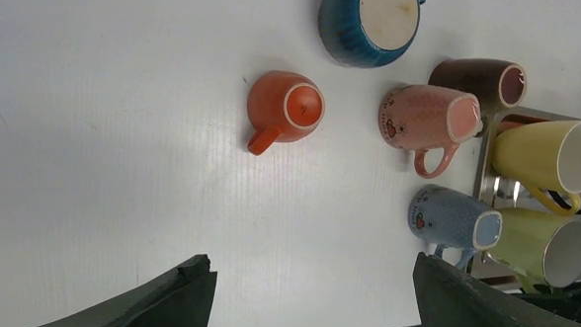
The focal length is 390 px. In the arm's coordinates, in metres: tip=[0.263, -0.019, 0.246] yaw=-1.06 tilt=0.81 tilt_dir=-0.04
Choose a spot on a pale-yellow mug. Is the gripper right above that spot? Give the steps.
Pale-yellow mug: pixel (556, 156)
Where the gripper would land: (194, 187)
Offset right in the picture ≈ 0.358 m
Offset up in the picture ≈ 0.023 m
Picture right, in the arm's axes = (cos(yaw), sin(yaw)) = (cos(-1.06), sin(-1.06)) = (0.489, -0.872)
Picture up, in the arm's axes = (-sin(yaw), cos(yaw)) = (0.872, 0.489)
Move = offset right × picture right + offset up × picture up = 0.358 × (0.489, -0.872) + 0.023 × (0.872, 0.489) = (0.195, -0.301) m
Target = tip + move = (0.263, -0.019) + (0.195, -0.301) = (0.458, -0.320) m
Distance to move = √(0.195² + (-0.301)²) = 0.359 m
Lined up (within 0.02 m)? 0.359 ≥ 0.02, so no
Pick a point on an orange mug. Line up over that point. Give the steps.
Orange mug: pixel (287, 103)
Where the gripper would land: (194, 187)
Offset right in the picture ≈ 0.065 m
Offset up in the picture ≈ 0.071 m
Picture right, in the arm's axes = (cos(yaw), sin(yaw)) = (cos(-1.06), sin(-1.06)) = (0.489, -0.872)
Picture up, in the arm's axes = (-sin(yaw), cos(yaw)) = (0.872, 0.489)
Move = offset right × picture right + offset up × picture up = 0.065 × (0.489, -0.872) + 0.071 × (0.872, 0.489) = (0.094, -0.022) m
Target = tip + move = (0.263, -0.019) + (0.094, -0.022) = (0.357, -0.041) m
Distance to move = √(0.094² + (-0.022)²) = 0.097 m
Lined up before the move (within 0.02 m)? 0.097 ≥ 0.02, so no
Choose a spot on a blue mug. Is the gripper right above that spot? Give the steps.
Blue mug: pixel (370, 11)
Where the gripper would land: (194, 187)
Offset right in the picture ≈ 0.135 m
Offset up in the picture ≈ 0.145 m
Picture right, in the arm's axes = (cos(yaw), sin(yaw)) = (cos(-1.06), sin(-1.06)) = (0.489, -0.872)
Picture up, in the arm's axes = (-sin(yaw), cos(yaw)) = (0.872, 0.489)
Move = offset right × picture right + offset up × picture up = 0.135 × (0.489, -0.872) + 0.145 × (0.872, 0.489) = (0.192, -0.047) m
Target = tip + move = (0.263, -0.019) + (0.192, -0.047) = (0.455, -0.066) m
Distance to move = √(0.192² + (-0.047)²) = 0.198 m
Lined up (within 0.02 m)? 0.198 ≥ 0.02, so no
